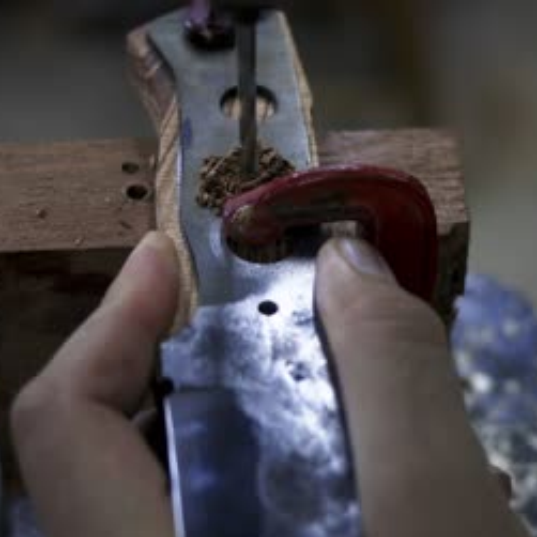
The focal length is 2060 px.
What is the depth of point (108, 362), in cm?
34.1
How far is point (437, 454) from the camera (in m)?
0.32
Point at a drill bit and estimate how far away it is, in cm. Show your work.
Pixel: (247, 90)
Edges: (244, 11), (249, 176)
Apparent size = √((249 - 244)² + (176 - 11)²) = 165 px
Actual size ≈ 2.9 cm
Depth = focal length · actual size / apparent size = 2060 · 2.9 / 165 = 36.2 cm
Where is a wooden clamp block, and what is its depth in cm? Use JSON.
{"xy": [110, 210], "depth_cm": 37.8}
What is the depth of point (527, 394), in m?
0.45
